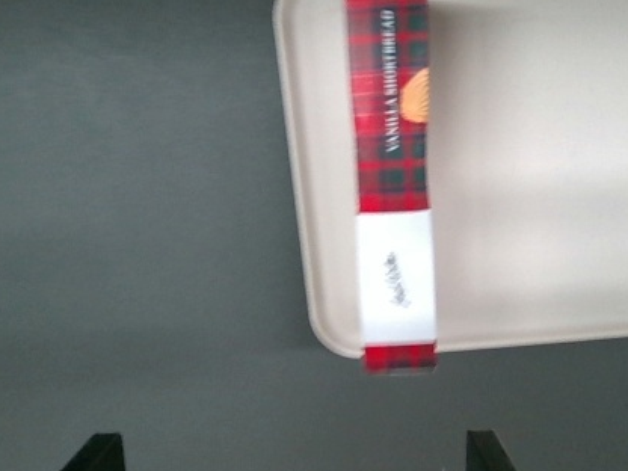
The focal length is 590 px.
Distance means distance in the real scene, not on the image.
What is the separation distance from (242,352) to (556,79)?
28.9 cm

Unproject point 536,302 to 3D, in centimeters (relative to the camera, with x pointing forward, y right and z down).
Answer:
(40.8, 15.8, 4.8)

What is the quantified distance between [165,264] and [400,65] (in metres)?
0.23

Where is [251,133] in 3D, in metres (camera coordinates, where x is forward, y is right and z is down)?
(0.404, -0.043, -0.070)

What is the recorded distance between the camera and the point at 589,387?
41.8cm

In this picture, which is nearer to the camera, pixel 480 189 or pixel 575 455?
pixel 480 189

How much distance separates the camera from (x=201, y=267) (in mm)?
425

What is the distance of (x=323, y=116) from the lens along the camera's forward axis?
0.40 metres

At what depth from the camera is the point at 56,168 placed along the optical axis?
420 millimetres

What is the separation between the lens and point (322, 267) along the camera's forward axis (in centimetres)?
41.7

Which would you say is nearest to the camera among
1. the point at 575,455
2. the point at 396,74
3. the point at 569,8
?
the point at 396,74

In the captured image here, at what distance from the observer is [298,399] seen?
17.30 inches

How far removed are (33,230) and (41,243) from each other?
1.1 cm

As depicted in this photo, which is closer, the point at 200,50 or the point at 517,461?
the point at 200,50

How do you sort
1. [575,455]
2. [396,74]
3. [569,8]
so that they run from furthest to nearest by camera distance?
1. [575,455]
2. [569,8]
3. [396,74]

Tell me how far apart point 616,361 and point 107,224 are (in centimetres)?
38.0

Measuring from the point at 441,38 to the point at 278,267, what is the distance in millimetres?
190

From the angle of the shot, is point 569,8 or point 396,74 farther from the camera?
point 569,8

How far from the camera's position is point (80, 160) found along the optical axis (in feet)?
1.37

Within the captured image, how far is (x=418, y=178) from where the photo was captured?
290 mm

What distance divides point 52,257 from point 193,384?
140mm

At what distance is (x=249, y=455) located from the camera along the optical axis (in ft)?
1.48

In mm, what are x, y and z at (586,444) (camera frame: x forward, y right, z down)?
(426, 204, 157)
